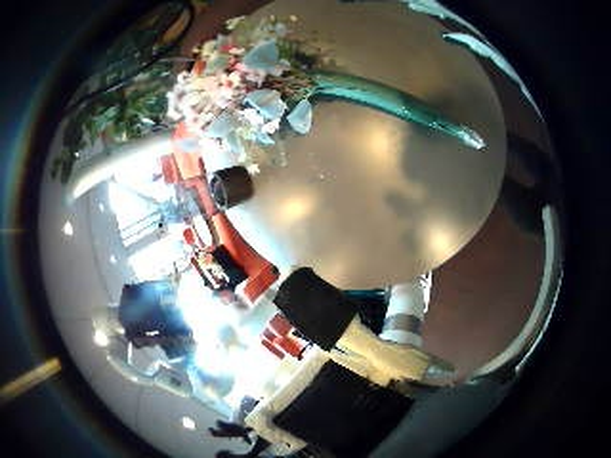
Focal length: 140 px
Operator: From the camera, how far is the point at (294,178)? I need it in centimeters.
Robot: 31.0 cm
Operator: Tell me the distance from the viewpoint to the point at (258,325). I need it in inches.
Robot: 16.7 in
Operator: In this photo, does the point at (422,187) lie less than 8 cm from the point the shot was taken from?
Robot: No
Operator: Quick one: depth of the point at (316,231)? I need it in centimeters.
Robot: 34.1 cm
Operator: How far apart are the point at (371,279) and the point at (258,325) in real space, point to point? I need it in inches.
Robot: 15.6 in
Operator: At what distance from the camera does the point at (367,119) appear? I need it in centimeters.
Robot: 17.8 cm
